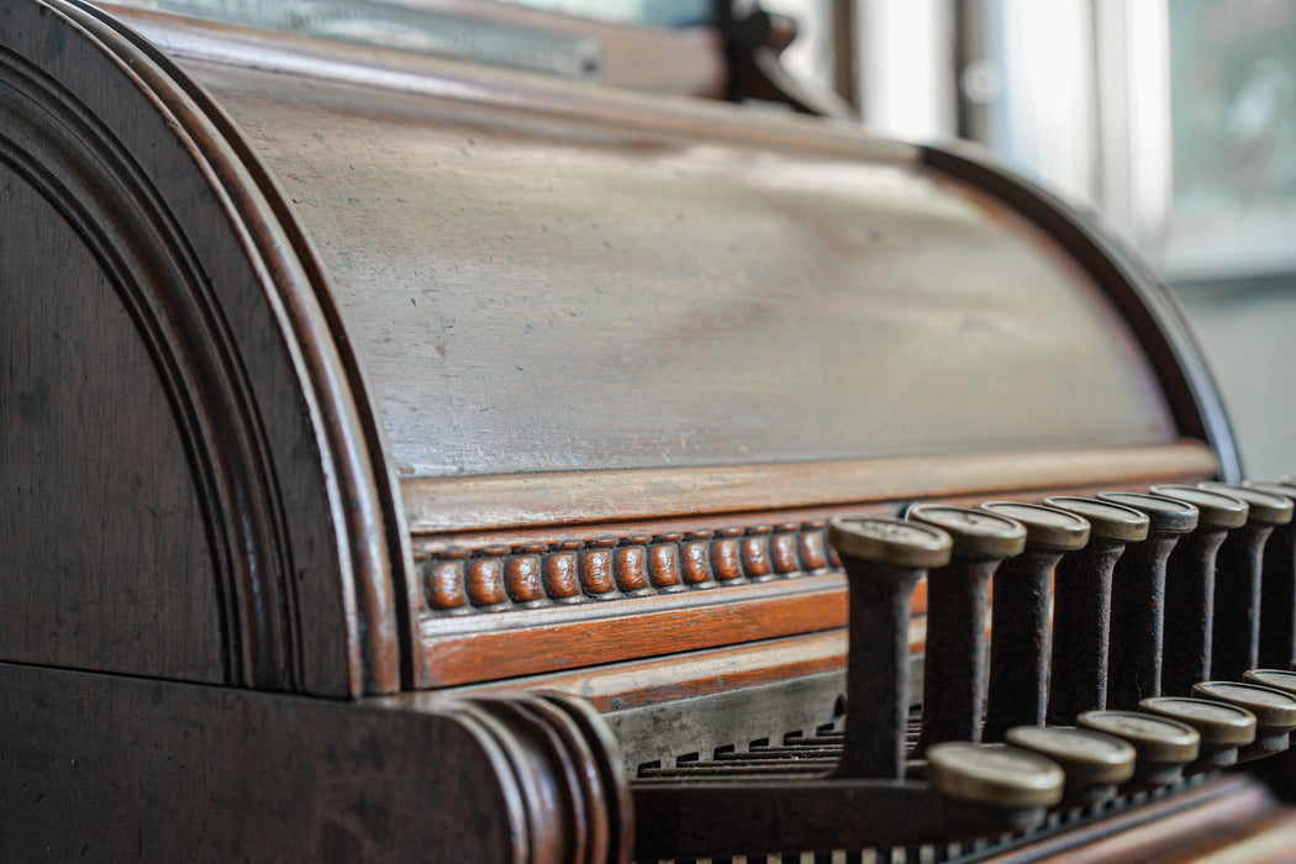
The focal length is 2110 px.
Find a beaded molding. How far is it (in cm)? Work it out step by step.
Position in the image: (618, 569)
Edge pixels: (423, 584), (832, 549)
Size in pixels = sqrt((832 - 423)^2 + (584 - 549)^2) = 410 px
Real size: about 9.4 cm
Distance = focal length * real size / size in pixels = 2110 * 9.4 / 410 = 48.4 cm
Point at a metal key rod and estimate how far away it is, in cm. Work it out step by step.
Position in the image: (880, 635)
Edge pixels: (870, 778), (888, 519)
Size in pixels = sqrt((888 - 870)^2 + (778 - 519)^2) = 260 px
Real size: about 5.3 cm
Distance = focal length * real size / size in pixels = 2110 * 5.3 / 260 = 43.0 cm
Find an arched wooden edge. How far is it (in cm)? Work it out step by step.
Position in the image: (1120, 288)
Edge pixels: (967, 146), (1239, 479)
Size in pixels = sqrt((1239 - 967)^2 + (479 - 146)^2) = 430 px
Real size: about 14.7 cm
Distance = focal length * real size / size in pixels = 2110 * 14.7 / 430 = 72.1 cm
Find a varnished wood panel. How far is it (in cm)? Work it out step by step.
Position in the image: (677, 286)
Edge pixels: (195, 69), (1150, 388)
Size in pixels = sqrt((1150 - 195)^2 + (388 - 69)^2) = 1007 px
Real size: about 26.9 cm
Distance = focal length * real size / size in pixels = 2110 * 26.9 / 1007 = 56.4 cm
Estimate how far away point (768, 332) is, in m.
0.573
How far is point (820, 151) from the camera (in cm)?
69.2
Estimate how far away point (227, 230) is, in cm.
45.3
